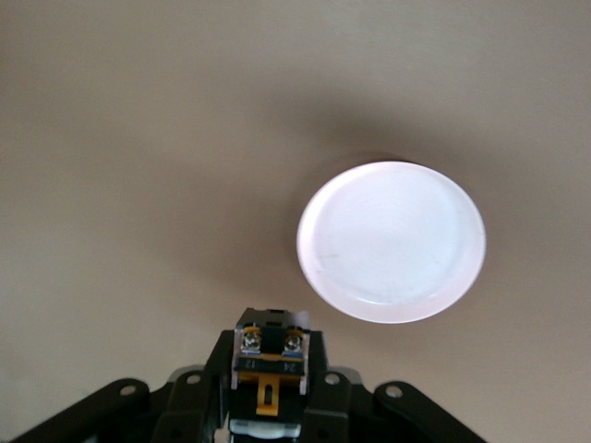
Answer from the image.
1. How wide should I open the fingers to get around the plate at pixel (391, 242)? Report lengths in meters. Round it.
Approx. 0.19 m.
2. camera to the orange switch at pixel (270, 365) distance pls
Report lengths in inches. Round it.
Approx. 5 in.
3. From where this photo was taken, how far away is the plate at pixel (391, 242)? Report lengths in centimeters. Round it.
Approx. 38 cm.
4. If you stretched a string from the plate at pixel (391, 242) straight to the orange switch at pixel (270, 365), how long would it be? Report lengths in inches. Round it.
Approx. 11 in.
